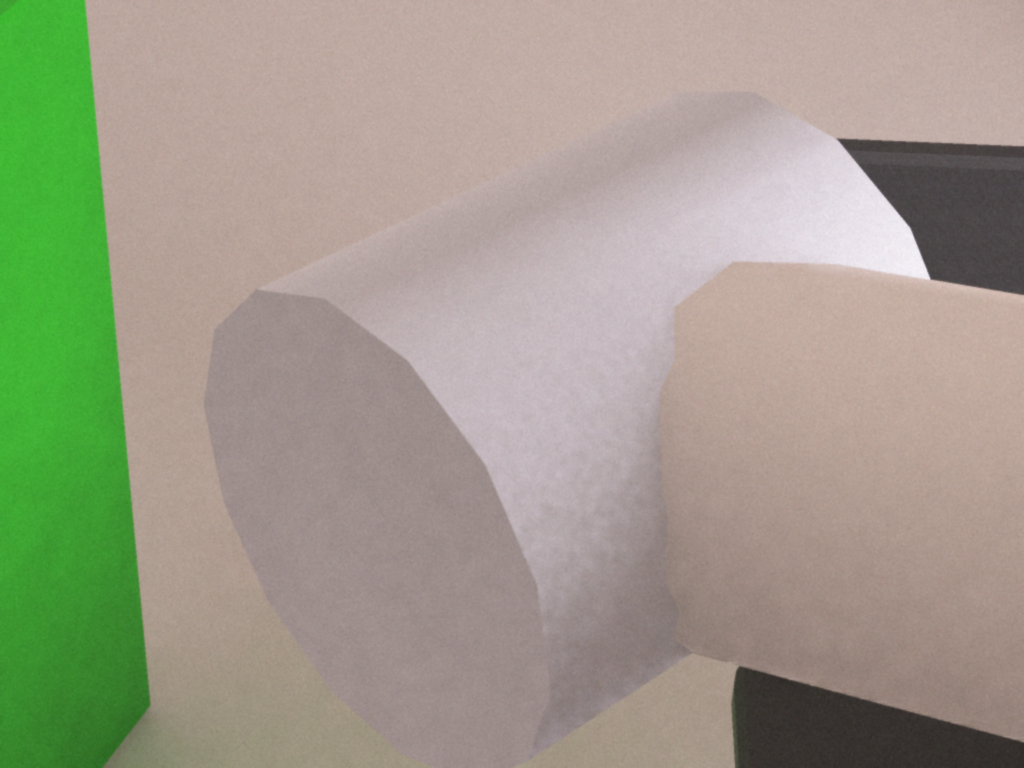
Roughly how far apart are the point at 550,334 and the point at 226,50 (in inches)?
104.08

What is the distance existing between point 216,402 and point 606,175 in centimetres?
9.2

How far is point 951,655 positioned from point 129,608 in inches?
65.26

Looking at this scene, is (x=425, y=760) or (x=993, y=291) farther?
(x=425, y=760)

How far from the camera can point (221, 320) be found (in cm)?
256.2

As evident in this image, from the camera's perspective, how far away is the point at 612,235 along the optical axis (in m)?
0.444

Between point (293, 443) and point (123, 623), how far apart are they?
1.585 m

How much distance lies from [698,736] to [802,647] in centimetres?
170.0

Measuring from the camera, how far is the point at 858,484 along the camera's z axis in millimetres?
409

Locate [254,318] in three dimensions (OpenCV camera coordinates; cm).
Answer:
(-4.9, -1.3, 44.9)

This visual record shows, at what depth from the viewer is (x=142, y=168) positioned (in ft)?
9.154

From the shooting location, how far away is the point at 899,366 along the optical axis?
0.414 meters

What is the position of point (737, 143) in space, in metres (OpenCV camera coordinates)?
(0.045, -0.048, 0.471)

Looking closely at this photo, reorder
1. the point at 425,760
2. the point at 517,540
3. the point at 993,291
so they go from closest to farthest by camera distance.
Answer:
1. the point at 517,540
2. the point at 993,291
3. the point at 425,760

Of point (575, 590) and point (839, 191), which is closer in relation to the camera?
point (575, 590)

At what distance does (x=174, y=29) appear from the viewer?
304.6 centimetres

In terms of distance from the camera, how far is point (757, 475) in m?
0.418

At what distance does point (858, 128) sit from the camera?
2.910 metres

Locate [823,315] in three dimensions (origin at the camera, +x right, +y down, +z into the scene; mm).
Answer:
(57, -13, 428)

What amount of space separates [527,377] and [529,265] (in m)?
0.027

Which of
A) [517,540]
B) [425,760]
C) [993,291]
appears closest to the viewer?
[517,540]

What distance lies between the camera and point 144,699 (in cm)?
208.9

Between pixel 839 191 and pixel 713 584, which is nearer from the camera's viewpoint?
pixel 713 584
